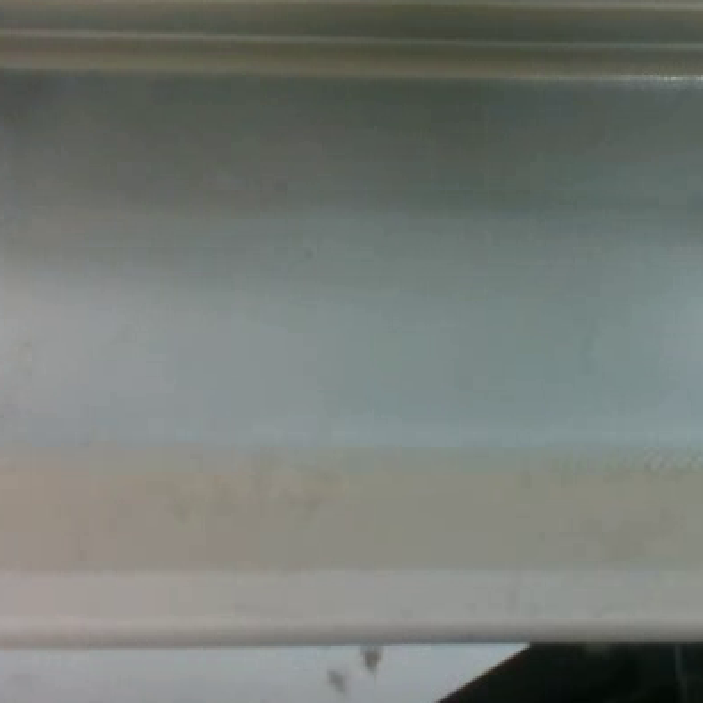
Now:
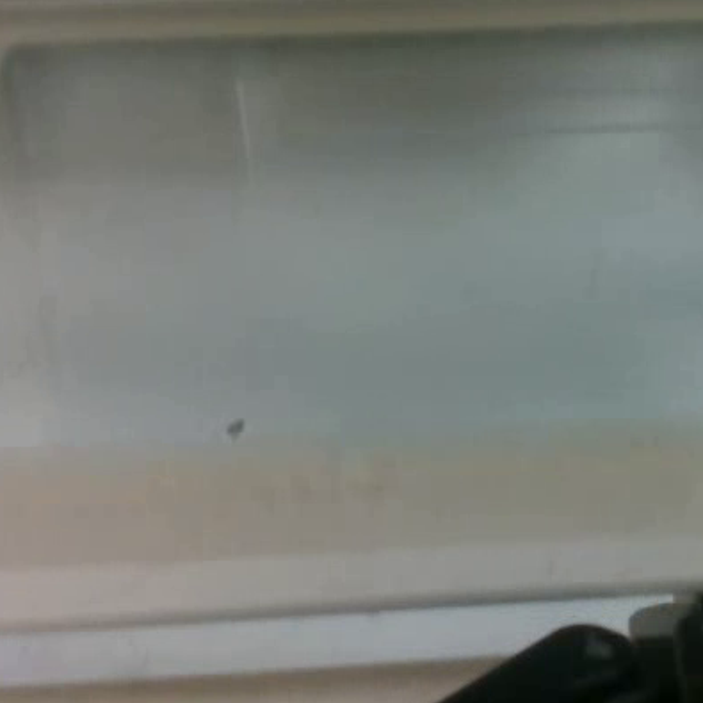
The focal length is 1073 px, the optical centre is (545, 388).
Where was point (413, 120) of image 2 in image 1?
[410, 170]
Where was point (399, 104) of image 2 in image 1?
[396, 152]
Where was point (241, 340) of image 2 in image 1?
[219, 392]
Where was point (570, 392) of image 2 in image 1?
[550, 466]
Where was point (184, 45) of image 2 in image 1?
[178, 76]
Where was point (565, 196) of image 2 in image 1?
[559, 260]
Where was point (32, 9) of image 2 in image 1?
[21, 43]
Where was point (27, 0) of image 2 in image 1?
[15, 35]
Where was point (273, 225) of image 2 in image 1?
[259, 272]
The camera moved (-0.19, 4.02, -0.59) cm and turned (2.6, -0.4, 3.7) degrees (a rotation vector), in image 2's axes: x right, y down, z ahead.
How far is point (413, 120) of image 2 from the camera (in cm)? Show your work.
In image 1: (410, 170)
Lens distortion: small
Corrected for the turn = (410, 170) rotated by (-2.6, 0.4, -3.7) degrees = (407, 229)
Parallax in y = 229 - 120 = 109 px
Pixels from centre = 229 - 388 = -159 px
Depth = (focal length · move down - pixels from centre · move ahead) / parallax = (1073 · 4.02 - (-159) · (-0.59)) / 109 = (4313.46 - 93.81) / 109 = 4219.65 / 109 = 38.7 cm
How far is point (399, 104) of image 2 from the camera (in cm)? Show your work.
In image 1: (396, 152)
Lens distortion: small
Corrected for the turn = (396, 152) rotated by (-2.6, 0.4, -3.7) degrees = (392, 212)
Parallax in y = 212 - 104 = 108 px
Pixels from centre = 212 - 388 = -176 px
Depth = (focal length · move down - pixels from centre · move ahead) / parallax = (1073 · 4.02 - (-176) · (-0.59)) / 108 = (4313.46 - 103.84) / 108 = 4209.62 / 108 = 39.0 cm
